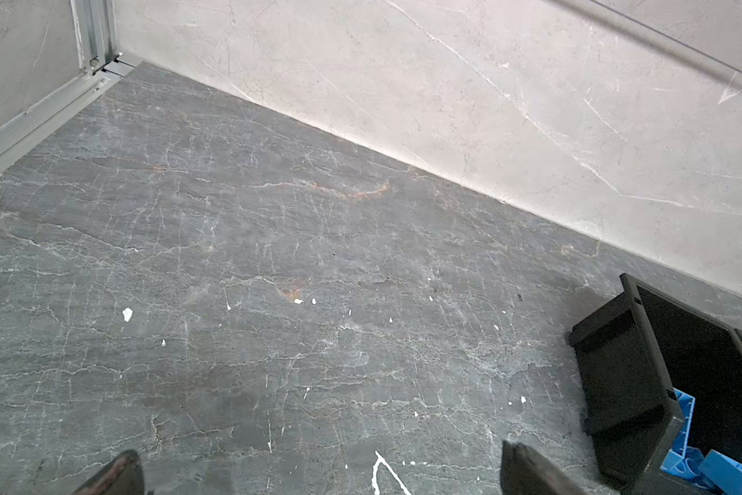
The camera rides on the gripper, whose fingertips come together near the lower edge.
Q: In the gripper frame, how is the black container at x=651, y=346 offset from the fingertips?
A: 0.265 meters to the right; 0.099 meters down; 0.174 meters forward
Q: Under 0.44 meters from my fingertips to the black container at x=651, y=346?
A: yes
